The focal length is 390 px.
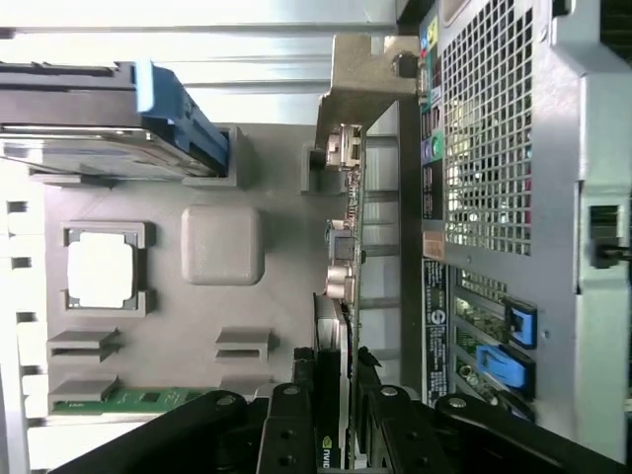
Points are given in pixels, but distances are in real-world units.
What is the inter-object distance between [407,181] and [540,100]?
0.440 feet

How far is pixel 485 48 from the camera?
176mm

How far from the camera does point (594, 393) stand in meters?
0.12

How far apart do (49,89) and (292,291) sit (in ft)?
0.64

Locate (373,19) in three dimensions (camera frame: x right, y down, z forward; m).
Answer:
(0.042, -0.160, 0.277)

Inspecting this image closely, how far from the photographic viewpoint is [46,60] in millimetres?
272

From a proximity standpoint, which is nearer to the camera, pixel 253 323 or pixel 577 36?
pixel 577 36

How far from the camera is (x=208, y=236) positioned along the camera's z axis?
138 millimetres

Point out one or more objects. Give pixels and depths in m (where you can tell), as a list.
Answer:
- holder tray [223,246]: 0.139 m
- gpu [344,296]
- open computer case [504,148]: 0.164 m
- hard drive [99,137]: 0.132 m
- memory stick [138,400]: 0.266 m

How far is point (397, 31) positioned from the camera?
27.0cm

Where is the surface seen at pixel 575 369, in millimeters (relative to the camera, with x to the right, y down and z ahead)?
(84, 42, 125)

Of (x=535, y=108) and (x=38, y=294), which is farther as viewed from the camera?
(x=38, y=294)

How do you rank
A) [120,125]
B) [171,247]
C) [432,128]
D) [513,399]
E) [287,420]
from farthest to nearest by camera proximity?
[171,247] → [432,128] → [513,399] → [120,125] → [287,420]

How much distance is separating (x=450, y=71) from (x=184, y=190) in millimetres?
188

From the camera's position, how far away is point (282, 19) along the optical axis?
0.28 meters

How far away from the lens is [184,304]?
27.9 centimetres

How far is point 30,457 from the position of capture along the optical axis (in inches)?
11.38

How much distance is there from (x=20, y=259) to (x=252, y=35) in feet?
0.77
